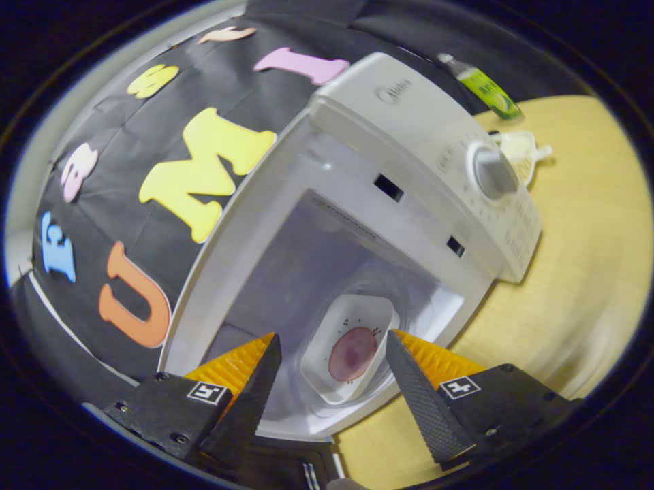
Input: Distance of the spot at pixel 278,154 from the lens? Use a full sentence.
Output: Looking through the camera, the spot at pixel 278,154 is about 4.3 in away.
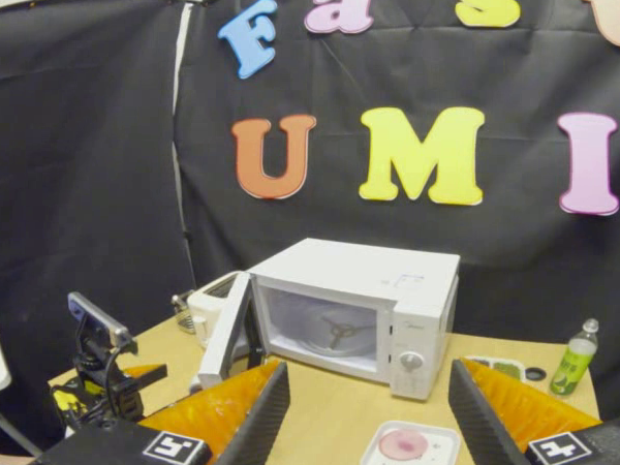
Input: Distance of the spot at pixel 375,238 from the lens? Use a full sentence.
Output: Looking through the camera, the spot at pixel 375,238 is about 38.8 in away.
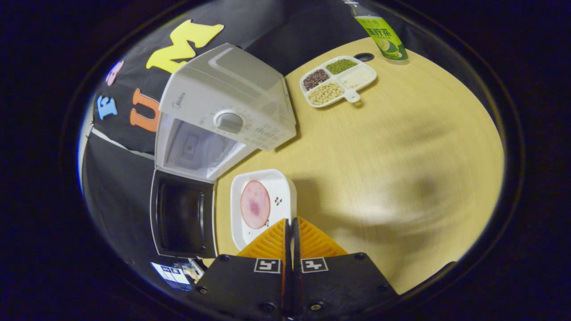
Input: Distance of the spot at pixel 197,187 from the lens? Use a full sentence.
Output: Looking through the camera, the spot at pixel 197,187 is about 16.8 in away.
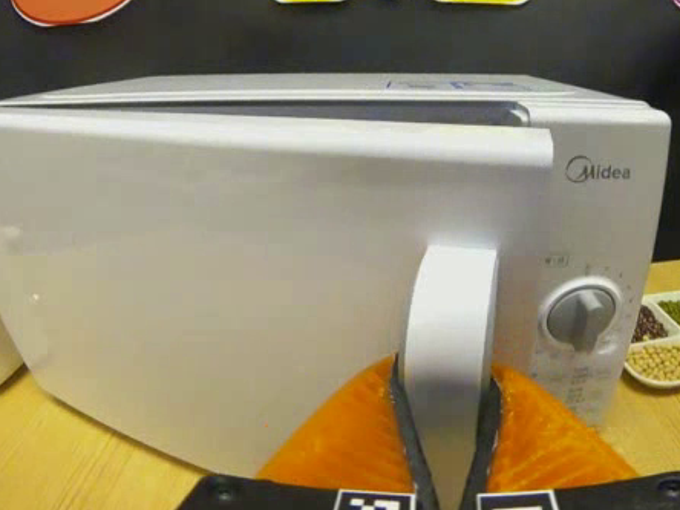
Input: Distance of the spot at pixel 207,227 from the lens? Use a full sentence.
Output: Looking through the camera, the spot at pixel 207,227 is about 6.4 in away.
